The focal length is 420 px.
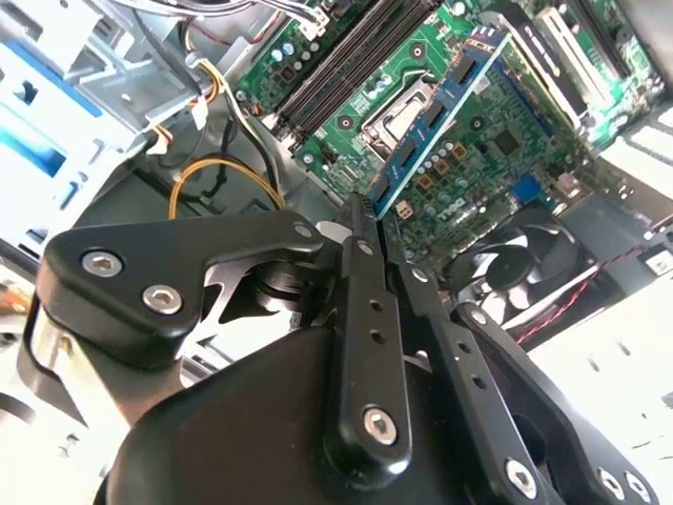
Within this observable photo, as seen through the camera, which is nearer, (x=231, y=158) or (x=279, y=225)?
(x=279, y=225)

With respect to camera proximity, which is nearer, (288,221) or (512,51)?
(288,221)

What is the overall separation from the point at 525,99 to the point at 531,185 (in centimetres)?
7.4

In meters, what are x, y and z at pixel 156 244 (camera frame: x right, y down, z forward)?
(-0.037, -0.001, 0.086)

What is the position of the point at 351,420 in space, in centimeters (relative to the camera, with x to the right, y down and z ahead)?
(0.3, 2.6, 6.4)

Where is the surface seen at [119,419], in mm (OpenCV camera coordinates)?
(-35, 27, 66)

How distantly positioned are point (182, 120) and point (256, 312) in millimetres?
278

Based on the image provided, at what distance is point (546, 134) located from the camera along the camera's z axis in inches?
13.16

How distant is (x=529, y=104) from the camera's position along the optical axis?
315mm

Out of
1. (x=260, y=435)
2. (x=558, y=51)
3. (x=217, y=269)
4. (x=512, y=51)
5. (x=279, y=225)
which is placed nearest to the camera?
(x=260, y=435)

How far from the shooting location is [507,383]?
105mm

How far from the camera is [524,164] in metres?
0.351

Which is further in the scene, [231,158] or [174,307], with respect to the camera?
[231,158]

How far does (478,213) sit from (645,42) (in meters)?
0.170

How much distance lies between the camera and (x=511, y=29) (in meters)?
0.238

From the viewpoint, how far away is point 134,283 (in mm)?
75

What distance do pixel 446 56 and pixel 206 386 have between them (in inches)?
12.17

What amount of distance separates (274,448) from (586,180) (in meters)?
0.339

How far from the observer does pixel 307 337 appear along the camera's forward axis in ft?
0.288

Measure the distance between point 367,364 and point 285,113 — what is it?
0.279 m

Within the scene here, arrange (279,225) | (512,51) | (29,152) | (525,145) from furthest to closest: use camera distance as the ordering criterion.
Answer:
(525,145) > (512,51) > (29,152) > (279,225)

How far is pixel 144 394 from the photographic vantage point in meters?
0.070

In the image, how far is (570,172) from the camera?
0.334 metres
